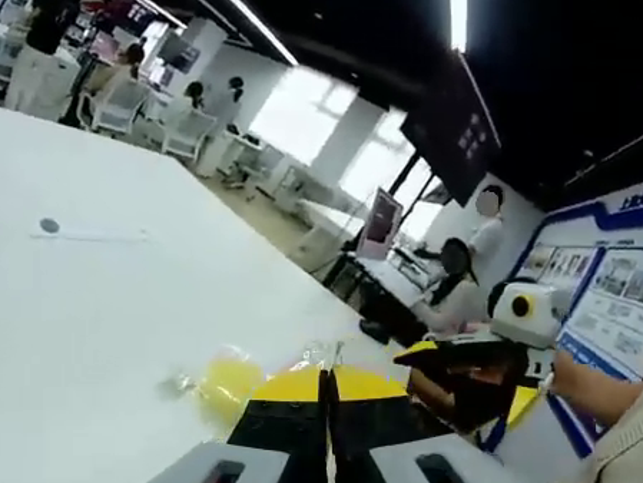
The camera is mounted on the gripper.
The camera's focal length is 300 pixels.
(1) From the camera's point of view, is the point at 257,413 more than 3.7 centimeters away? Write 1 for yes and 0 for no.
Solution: 1
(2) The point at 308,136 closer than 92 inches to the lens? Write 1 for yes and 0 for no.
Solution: 0
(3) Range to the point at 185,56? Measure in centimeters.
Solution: 292.0
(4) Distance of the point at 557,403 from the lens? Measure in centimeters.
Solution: 131.7
